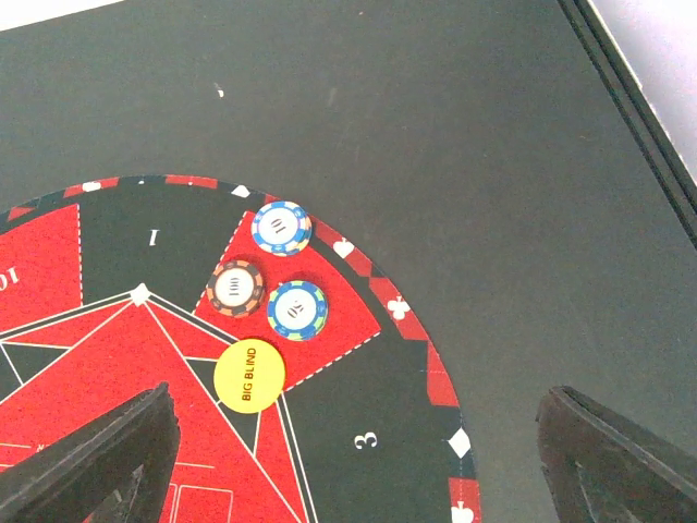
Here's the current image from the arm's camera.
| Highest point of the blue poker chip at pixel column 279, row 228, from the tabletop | 0.017 m |
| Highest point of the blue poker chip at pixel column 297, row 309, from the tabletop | 0.017 m |
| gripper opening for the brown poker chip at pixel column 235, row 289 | 0.040 m |
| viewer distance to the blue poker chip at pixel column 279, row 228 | 0.308 m |
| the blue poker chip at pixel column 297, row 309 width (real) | 0.040 m |
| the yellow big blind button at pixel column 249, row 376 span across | 0.049 m |
